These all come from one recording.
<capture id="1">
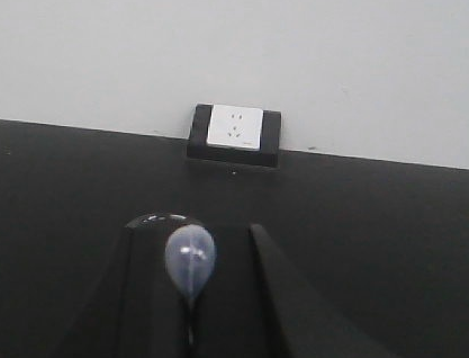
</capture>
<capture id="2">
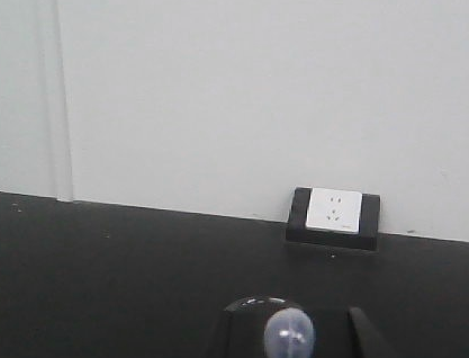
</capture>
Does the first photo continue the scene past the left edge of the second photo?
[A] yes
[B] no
[B]
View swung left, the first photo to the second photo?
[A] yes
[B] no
[A]
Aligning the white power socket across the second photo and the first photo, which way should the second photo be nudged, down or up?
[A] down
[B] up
[B]
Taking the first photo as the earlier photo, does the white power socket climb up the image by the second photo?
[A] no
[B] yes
[A]
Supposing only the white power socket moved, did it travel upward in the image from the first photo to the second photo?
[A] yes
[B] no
[B]
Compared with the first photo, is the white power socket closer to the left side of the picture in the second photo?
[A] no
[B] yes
[A]
